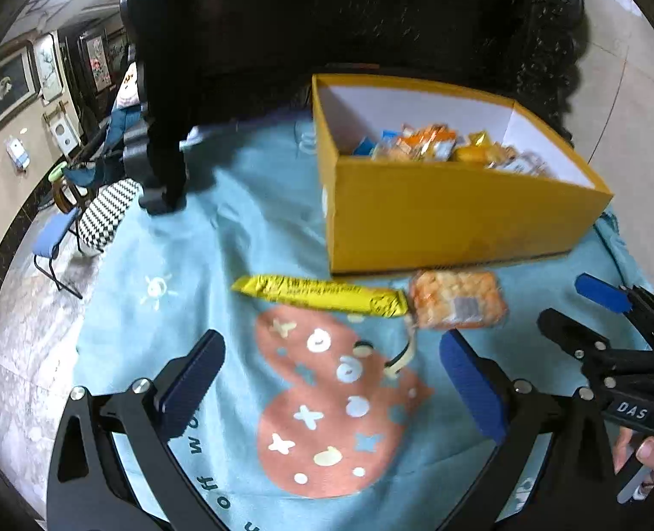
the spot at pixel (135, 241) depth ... 0.26m
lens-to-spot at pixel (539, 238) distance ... 0.20m
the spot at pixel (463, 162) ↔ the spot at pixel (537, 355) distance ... 0.23m
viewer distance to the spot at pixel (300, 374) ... 0.19m
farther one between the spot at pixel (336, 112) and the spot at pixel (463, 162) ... The spot at pixel (336, 112)
